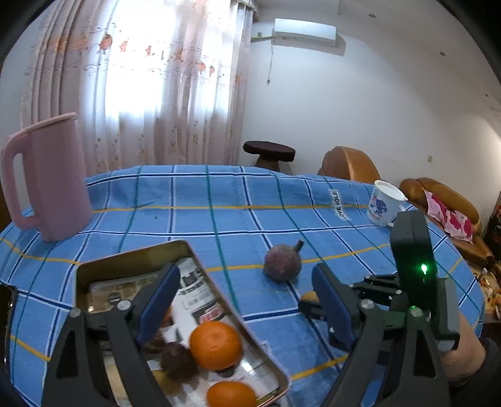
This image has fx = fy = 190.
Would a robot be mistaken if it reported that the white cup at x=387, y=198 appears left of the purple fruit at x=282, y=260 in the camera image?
yes
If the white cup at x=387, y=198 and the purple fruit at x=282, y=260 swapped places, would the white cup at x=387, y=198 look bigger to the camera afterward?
yes
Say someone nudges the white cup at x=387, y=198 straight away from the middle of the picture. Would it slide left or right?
right
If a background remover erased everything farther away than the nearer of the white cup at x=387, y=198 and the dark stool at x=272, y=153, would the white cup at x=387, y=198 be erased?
no
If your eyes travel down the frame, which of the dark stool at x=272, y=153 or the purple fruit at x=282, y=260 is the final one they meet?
the purple fruit
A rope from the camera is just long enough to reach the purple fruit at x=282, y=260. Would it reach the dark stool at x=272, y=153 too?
no
